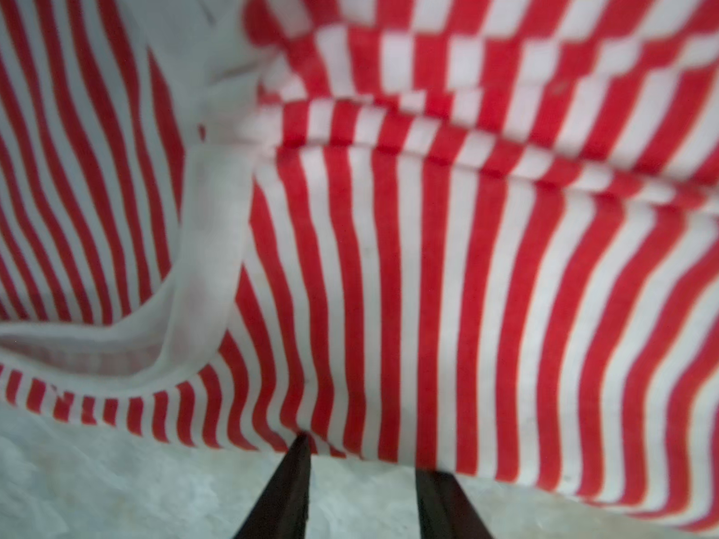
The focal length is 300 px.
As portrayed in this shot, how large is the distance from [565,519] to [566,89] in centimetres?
11.4

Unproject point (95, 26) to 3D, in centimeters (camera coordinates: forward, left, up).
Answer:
(7.0, 6.0, 5.2)

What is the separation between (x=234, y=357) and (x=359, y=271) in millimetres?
48

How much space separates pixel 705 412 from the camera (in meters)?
0.071

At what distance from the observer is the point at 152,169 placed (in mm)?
79

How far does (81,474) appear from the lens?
0.459 ft

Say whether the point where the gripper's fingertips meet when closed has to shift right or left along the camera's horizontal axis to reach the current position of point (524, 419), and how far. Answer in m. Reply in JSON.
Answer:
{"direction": "right", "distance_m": 0.045}

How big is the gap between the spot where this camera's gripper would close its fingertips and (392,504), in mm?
33

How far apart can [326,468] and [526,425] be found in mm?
68

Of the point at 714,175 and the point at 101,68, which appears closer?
the point at 714,175

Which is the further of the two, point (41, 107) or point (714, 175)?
point (41, 107)

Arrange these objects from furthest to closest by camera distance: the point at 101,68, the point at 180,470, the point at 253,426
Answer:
the point at 180,470
the point at 253,426
the point at 101,68

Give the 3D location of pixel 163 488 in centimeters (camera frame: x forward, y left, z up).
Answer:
(13.2, 8.8, -9.2)

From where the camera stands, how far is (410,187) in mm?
63

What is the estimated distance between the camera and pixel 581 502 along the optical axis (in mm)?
90

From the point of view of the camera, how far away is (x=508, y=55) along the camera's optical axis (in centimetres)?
5.1

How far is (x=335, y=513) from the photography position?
116 mm

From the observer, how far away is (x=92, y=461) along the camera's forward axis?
0.134m

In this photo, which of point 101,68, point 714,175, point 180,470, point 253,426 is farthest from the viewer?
point 180,470

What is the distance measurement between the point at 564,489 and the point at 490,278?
0.063 meters

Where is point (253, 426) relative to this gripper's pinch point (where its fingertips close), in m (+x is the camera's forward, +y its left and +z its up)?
(0.003, 0.033, 0.006)

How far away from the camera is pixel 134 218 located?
0.086 metres

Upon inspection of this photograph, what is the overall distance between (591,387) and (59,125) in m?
0.152

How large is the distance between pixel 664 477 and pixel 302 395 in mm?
98

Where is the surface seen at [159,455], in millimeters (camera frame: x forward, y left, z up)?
(123, 83, -72)

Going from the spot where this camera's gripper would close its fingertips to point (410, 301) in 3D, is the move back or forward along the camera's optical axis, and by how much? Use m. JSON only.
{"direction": "back", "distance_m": 0.019}
